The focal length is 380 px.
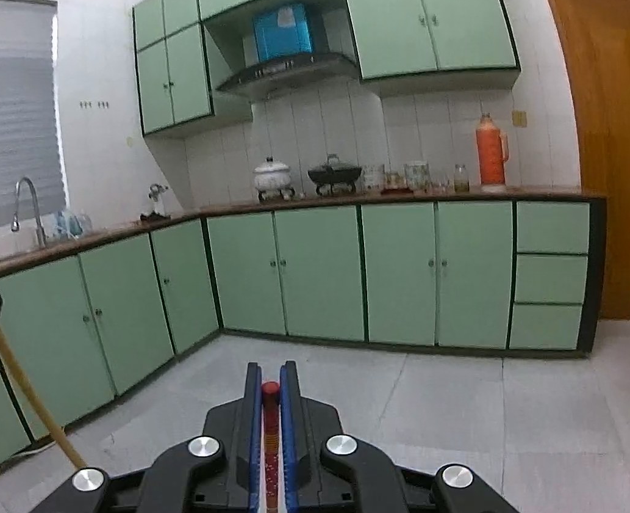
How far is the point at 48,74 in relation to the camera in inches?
62.92

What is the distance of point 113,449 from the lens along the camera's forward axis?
3.855 feet

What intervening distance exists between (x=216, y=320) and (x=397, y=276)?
1.150 m

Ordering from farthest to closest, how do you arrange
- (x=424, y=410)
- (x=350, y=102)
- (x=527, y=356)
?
(x=350, y=102) → (x=527, y=356) → (x=424, y=410)

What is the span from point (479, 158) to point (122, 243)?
169.4 cm

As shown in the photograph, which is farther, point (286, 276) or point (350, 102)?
point (350, 102)

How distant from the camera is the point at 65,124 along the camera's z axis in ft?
5.758

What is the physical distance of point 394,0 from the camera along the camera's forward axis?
59.16 inches

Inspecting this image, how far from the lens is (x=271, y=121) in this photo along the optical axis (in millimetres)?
2422

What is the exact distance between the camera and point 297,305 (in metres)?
2.034

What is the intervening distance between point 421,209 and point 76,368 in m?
1.669

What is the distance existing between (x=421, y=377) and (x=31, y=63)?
2.673 m

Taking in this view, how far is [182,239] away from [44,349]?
0.990m

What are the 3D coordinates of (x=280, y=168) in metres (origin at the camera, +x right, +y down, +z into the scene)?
(-0.193, -0.514, 2.152)

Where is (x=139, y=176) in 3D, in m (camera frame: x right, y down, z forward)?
(-1.175, -0.558, 2.313)

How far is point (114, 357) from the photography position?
1494 mm

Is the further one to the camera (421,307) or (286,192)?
(286,192)

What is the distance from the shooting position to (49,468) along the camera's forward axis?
0.996 metres

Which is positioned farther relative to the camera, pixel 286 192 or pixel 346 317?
pixel 286 192

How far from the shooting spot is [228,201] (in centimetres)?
269.4

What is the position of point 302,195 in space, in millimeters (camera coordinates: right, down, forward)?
(-77, -404, 2454)

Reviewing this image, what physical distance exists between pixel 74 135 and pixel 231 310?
1.466 metres

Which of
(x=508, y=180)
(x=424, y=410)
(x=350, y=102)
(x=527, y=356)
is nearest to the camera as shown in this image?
(x=424, y=410)
